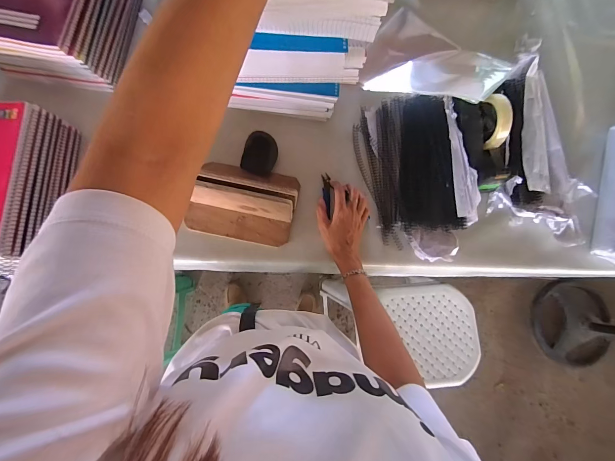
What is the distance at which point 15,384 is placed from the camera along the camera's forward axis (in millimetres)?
129

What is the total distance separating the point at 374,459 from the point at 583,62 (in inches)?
35.28

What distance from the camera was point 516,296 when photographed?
4.332ft

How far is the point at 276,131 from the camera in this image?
59.4 centimetres

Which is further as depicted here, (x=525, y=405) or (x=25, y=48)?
(x=525, y=405)

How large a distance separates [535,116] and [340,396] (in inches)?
25.87

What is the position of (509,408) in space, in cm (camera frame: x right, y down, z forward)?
(83.7, 73.7, 124.0)

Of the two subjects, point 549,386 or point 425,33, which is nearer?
point 425,33

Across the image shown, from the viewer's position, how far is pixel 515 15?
652mm

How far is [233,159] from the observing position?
0.591m

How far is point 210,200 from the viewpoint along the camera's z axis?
1.735 ft

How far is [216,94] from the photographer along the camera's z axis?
0.203 metres

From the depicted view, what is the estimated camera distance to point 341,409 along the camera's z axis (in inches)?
9.87

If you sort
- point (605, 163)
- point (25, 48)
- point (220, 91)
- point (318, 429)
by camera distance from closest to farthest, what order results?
point (220, 91) → point (318, 429) → point (25, 48) → point (605, 163)

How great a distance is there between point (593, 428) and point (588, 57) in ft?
4.613

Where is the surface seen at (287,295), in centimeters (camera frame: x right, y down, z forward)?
(-8.6, 28.0, 130.3)

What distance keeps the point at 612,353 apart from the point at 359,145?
1.592 metres

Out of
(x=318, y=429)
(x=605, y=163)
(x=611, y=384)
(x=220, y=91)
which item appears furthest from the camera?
(x=611, y=384)

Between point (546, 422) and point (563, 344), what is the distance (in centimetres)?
32.3

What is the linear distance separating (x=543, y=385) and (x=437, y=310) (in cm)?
87.7

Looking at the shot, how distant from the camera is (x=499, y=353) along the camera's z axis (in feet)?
4.216

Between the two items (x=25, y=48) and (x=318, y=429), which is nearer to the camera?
(x=318, y=429)

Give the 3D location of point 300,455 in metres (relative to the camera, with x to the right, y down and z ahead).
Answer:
(-0.005, 0.153, 0.206)
